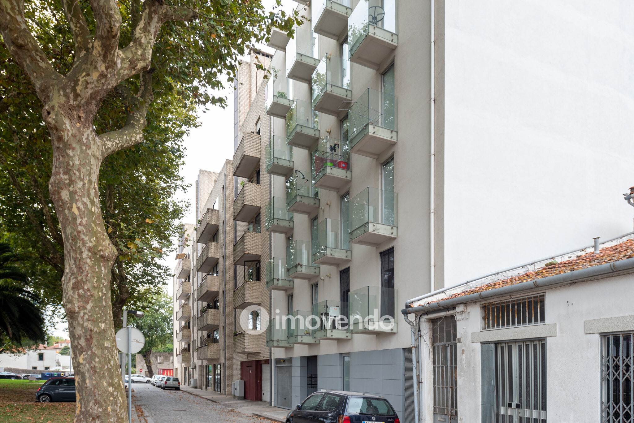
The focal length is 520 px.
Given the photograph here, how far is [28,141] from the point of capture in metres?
15.5

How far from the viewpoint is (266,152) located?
2402 cm

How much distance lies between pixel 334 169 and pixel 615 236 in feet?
30.2

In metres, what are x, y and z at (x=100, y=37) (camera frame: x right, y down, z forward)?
(-4.08, -3.27, 9.83)

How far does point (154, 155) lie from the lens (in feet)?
59.1

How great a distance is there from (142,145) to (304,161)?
8.11m

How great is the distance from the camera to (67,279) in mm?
8664

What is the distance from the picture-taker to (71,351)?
8.38 meters

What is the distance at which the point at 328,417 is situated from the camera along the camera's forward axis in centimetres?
1101

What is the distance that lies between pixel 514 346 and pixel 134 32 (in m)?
9.91

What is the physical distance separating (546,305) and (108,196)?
1854 centimetres

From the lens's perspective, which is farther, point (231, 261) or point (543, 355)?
point (231, 261)

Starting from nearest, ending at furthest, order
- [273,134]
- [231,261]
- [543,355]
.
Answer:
1. [543,355]
2. [273,134]
3. [231,261]

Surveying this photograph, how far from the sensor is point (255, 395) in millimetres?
29734

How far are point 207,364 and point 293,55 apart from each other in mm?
33343

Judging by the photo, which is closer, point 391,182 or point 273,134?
point 391,182

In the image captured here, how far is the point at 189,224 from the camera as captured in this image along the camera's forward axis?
233 feet

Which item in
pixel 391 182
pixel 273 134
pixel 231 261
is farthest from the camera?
pixel 231 261

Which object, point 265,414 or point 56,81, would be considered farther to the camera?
point 265,414

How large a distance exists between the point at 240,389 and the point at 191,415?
1033 centimetres

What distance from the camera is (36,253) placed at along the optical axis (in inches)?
939

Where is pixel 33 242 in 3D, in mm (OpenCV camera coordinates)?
(-13009, 1419, 23969)

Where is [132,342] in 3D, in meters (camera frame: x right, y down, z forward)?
(-4.61, 3.27, 13.07)
